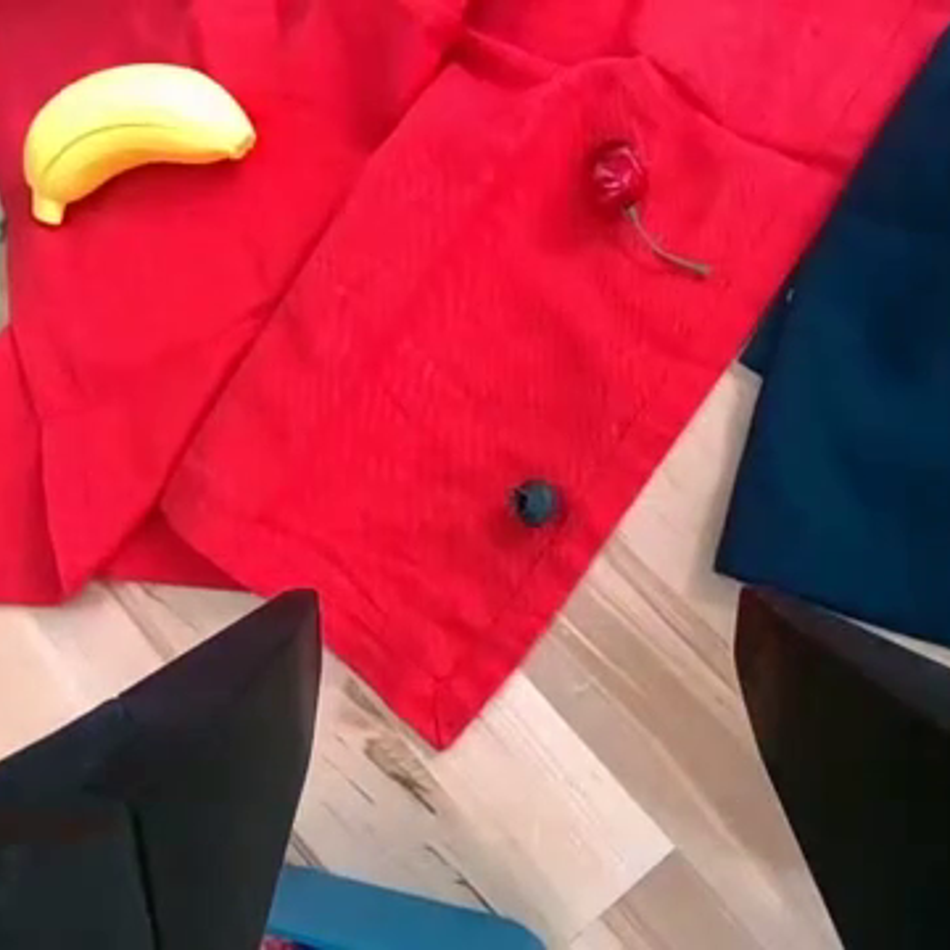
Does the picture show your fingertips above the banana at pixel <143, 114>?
no
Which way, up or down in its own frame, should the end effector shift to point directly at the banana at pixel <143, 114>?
up
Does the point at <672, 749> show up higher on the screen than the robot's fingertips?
no
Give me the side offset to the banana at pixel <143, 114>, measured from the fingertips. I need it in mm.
left: 126 mm
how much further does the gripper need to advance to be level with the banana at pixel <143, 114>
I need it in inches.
9.4 in
